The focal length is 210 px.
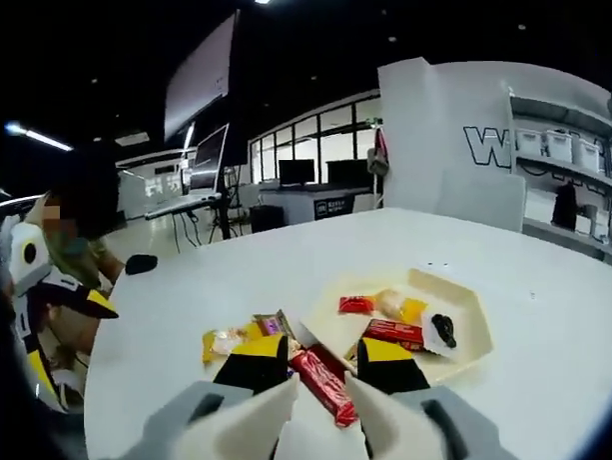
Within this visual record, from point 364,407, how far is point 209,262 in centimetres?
47.1

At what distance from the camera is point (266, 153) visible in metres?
5.232

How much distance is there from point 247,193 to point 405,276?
15.116 ft

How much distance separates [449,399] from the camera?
0.040 m

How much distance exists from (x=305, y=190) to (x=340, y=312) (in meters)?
2.181

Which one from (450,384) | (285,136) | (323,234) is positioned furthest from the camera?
(285,136)

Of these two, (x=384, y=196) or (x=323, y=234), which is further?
(x=384, y=196)

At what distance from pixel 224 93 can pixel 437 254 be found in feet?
2.249

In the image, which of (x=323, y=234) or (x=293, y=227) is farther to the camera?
(x=293, y=227)

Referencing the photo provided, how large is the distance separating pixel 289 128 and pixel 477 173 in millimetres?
4025

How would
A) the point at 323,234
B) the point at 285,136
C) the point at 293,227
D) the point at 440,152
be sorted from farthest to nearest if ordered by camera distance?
the point at 285,136 > the point at 440,152 > the point at 293,227 > the point at 323,234

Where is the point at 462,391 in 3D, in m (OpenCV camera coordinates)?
(0.138, 0.143, 0.105)

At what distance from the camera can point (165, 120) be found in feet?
2.483

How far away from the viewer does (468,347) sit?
139 mm

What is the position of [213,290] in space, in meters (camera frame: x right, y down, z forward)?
(-0.163, 0.103, 0.331)

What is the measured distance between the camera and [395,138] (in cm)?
222.7

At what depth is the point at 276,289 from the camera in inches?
12.98

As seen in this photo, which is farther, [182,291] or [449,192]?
[449,192]

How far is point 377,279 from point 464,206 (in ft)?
7.564

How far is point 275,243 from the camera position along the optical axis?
0.565 meters

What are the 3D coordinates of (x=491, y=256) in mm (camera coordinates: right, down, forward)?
(444, 57, 356)

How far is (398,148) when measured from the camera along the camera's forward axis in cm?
223.2

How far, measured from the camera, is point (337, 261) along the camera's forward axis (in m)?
0.423
